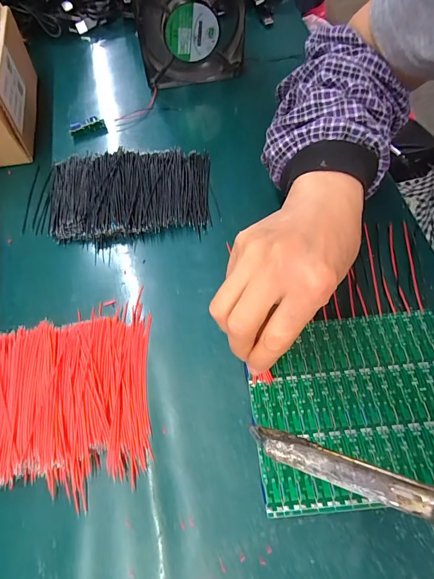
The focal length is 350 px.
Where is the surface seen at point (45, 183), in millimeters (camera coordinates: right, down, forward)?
(-185, -115, 371)

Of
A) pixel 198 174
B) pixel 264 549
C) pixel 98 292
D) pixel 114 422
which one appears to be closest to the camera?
pixel 264 549

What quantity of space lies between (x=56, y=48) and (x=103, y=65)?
0.169 meters

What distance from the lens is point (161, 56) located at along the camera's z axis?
415mm

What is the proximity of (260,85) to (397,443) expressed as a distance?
1.422ft

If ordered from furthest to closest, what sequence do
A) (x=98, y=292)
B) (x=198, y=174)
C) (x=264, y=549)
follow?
(x=198, y=174) > (x=98, y=292) > (x=264, y=549)

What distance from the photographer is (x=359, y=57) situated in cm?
30.5

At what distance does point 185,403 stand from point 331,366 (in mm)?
114

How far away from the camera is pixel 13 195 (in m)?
0.370

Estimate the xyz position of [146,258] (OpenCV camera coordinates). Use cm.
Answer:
(-6.7, -3.0, 32.9)

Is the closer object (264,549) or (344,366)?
(264,549)

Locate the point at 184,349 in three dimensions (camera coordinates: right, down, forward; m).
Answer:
(-0.026, 0.049, 0.286)

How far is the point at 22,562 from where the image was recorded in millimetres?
229

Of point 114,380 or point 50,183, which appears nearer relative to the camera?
point 114,380

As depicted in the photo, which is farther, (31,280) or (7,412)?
(31,280)

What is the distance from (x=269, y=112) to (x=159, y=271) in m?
0.322

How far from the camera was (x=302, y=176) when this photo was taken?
0.260 m

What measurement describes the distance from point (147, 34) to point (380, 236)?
339mm

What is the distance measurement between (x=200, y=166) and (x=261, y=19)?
0.276 meters

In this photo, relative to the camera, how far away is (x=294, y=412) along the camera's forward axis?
25.3 centimetres

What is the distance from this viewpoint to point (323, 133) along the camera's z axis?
0.273m

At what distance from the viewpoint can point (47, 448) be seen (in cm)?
24.0

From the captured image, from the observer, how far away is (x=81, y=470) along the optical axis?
0.793 ft
